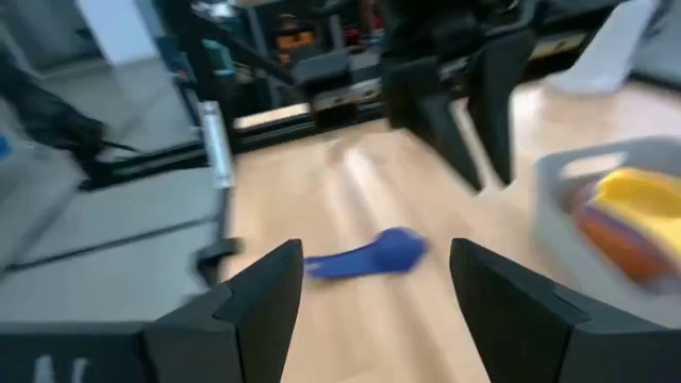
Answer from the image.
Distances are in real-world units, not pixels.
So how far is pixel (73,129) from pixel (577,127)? Looks like 79.8cm.
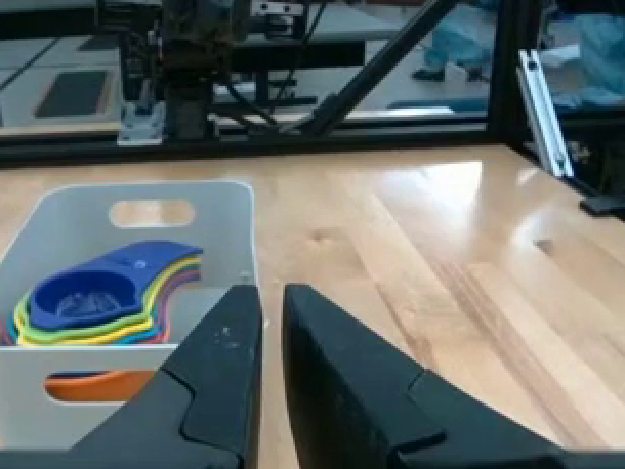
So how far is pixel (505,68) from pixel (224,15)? Looks like 38.7cm.
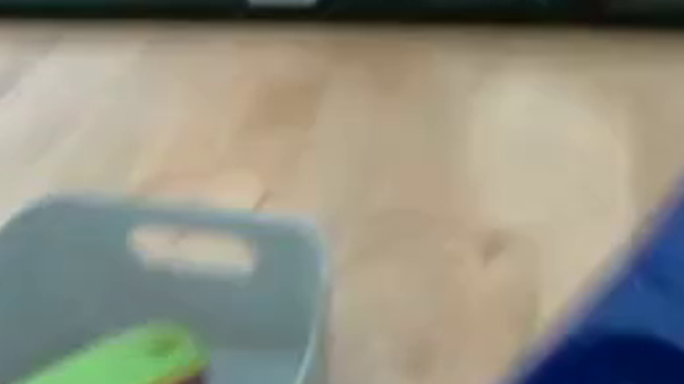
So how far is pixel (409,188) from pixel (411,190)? Looks like 0.3cm.
